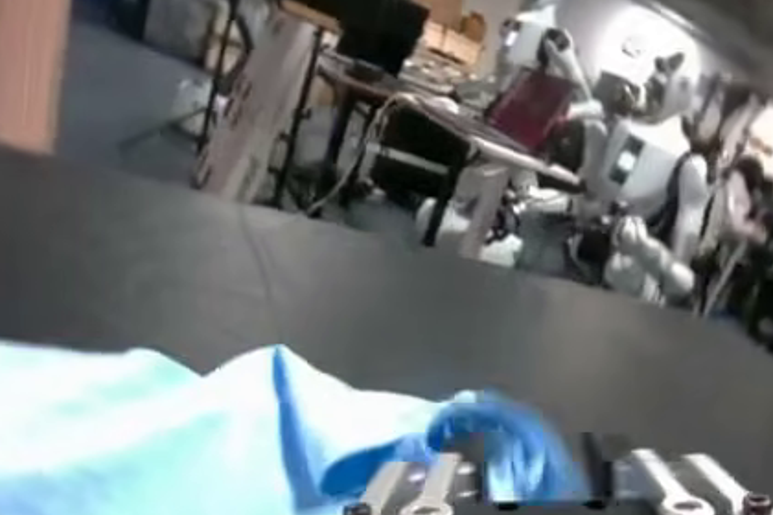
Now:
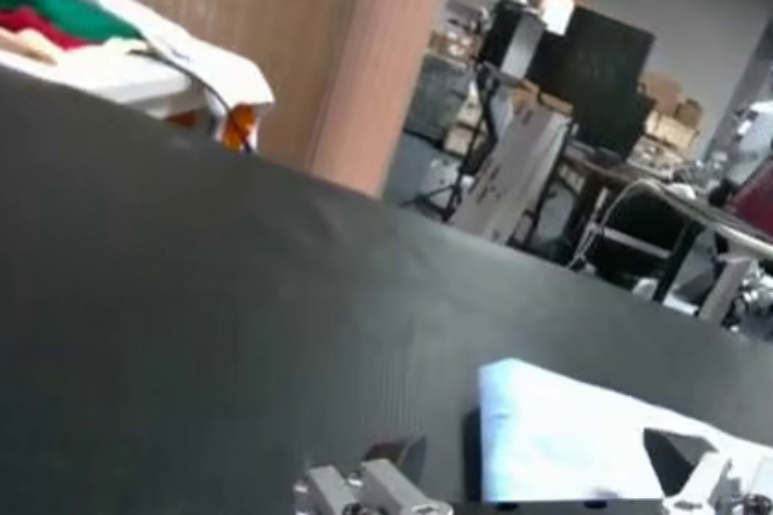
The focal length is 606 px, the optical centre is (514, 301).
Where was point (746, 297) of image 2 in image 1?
[514, 209]
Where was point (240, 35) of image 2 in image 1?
out of view
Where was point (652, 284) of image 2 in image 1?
[433, 204]
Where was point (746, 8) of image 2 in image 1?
out of view
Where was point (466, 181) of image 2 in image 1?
[220, 102]
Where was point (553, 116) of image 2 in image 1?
[302, 25]
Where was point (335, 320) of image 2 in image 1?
out of view
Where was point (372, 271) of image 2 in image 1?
out of view
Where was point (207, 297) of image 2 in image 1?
out of view
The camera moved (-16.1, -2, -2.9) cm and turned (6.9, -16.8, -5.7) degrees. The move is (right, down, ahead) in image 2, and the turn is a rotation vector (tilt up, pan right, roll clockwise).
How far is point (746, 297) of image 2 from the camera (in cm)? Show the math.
In image 1: (514, 209)
Lens distortion: small
Without the rotation = (514, 209) rotated by (-6.9, 16.8, 5.7) degrees = (702, 290)
Shift in x = 702 − 746 = -44 px
Pixels from centre = 702 − 514 = 188 px
Depth = (focal length × move right − pixels from centre × move ahead) / shift = (606 × (-16.1) − 188 × (-2.9)) / (-44) = (-9756.6 − (-545.2)) / (-44) = -9211.4 / (-44) = 209.3 cm
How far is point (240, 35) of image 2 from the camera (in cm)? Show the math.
In image 1: out of view, so can't triangulate
Estimated depth ≈ 154.8 cm
